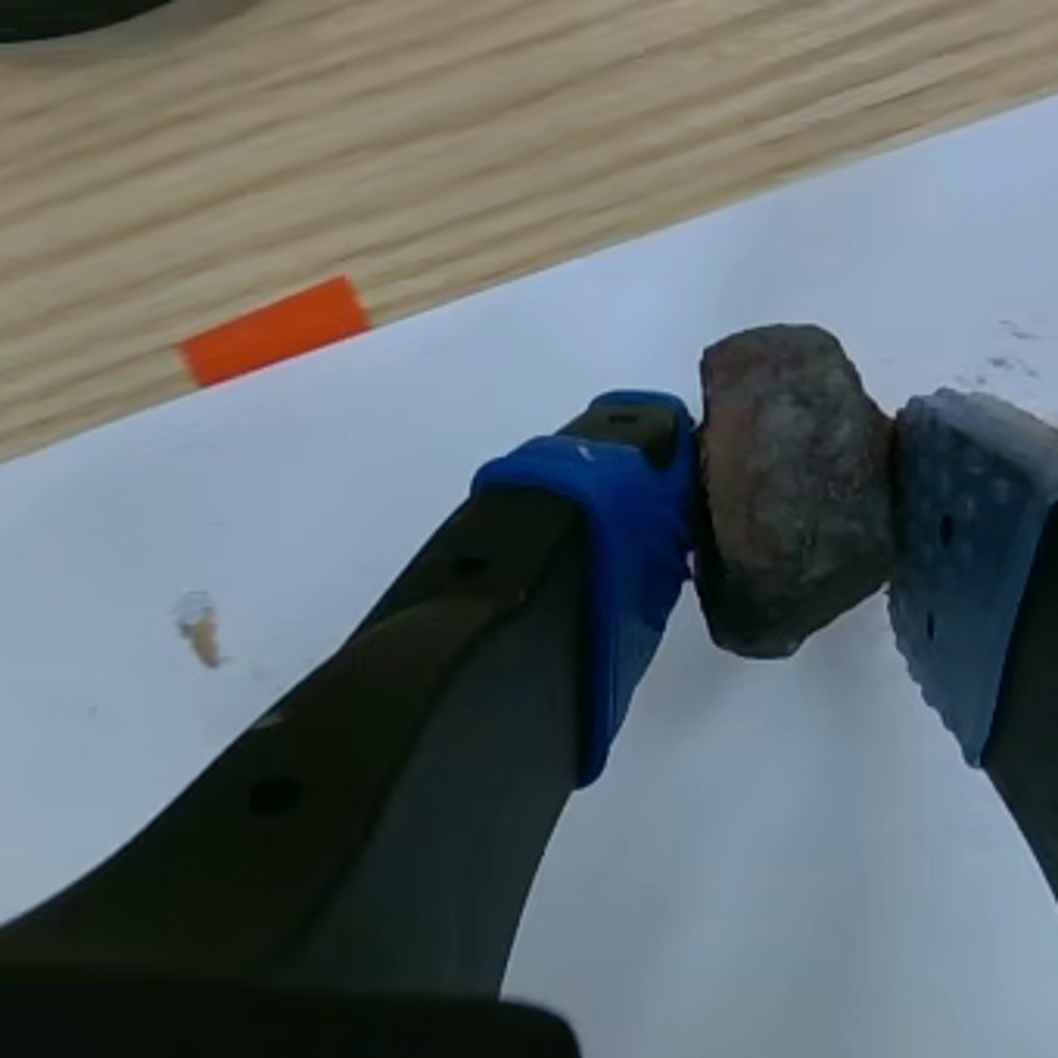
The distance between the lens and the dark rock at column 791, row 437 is 13.2 cm.
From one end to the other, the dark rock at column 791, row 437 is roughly 3.6 cm.
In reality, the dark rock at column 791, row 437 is 2.0 cm wide.
